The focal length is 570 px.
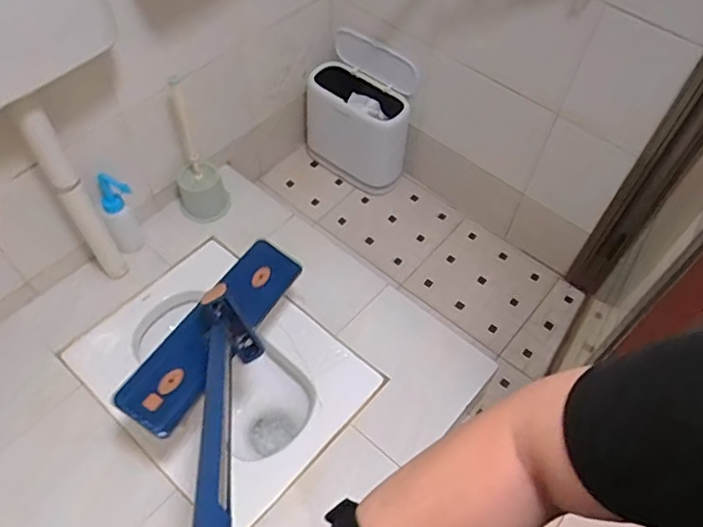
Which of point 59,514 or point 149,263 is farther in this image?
point 149,263

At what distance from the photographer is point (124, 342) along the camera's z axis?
4.034 feet

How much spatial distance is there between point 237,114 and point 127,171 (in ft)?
1.209

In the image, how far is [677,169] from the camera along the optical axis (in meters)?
1.076

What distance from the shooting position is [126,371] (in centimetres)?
120.3

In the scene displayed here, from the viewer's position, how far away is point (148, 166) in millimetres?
1329

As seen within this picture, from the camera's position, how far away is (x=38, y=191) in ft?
3.581

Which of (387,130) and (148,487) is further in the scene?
(387,130)

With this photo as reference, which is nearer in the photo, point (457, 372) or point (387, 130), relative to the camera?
point (457, 372)

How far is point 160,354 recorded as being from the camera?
3.118 ft

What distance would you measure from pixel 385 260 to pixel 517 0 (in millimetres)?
695

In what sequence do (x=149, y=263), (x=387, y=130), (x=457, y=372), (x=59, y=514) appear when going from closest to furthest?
(x=59, y=514), (x=457, y=372), (x=149, y=263), (x=387, y=130)

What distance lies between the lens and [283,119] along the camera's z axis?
5.398 ft

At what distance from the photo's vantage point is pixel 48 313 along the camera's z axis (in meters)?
1.222

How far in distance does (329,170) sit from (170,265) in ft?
1.959

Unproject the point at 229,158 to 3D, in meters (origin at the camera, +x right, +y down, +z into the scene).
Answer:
(-0.341, -0.293, 1.601)

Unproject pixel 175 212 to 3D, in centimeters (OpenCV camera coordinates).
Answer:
(-42.6, -12.4, 138.6)

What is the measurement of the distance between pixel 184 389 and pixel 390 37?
0.994 meters

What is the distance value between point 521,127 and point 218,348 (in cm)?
86.4

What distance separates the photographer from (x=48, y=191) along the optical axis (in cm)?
110.5

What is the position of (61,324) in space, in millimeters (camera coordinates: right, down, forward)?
(-614, 128, 1210)

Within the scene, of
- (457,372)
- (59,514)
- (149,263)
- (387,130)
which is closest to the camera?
(59,514)

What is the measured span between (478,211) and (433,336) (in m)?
0.493
